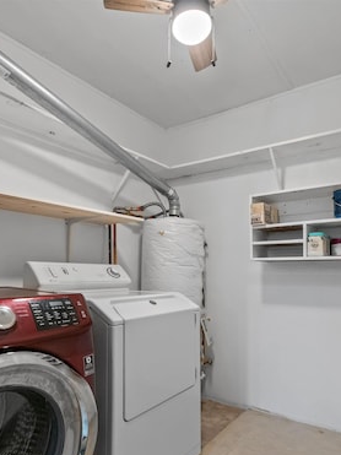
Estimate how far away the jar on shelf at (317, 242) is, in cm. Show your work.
Endpoints: (317, 231), (317, 256)
Actual span ≈ 16.6 cm
Span in pixels = 256 - 231 = 25 px
Focal length ≈ 320 px
Depth = focal length * actual span / span in pixels = 320 * 16.6 / 25 = 212.5 cm
